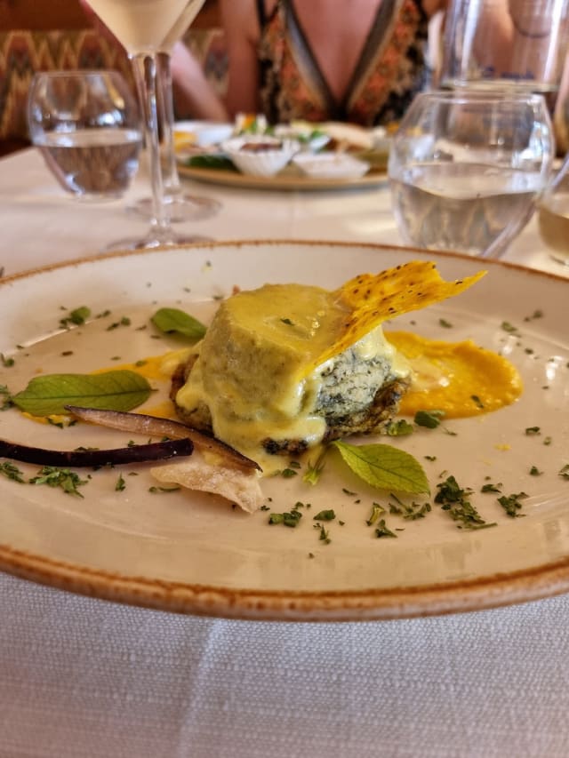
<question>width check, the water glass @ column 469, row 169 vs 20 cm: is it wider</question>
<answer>No</answer>
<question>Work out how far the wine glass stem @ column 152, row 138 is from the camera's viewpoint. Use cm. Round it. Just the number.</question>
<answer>57</answer>
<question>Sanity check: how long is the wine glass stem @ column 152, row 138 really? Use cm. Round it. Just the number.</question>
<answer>10</answer>
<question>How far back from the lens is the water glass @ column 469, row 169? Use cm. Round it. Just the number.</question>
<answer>57</answer>
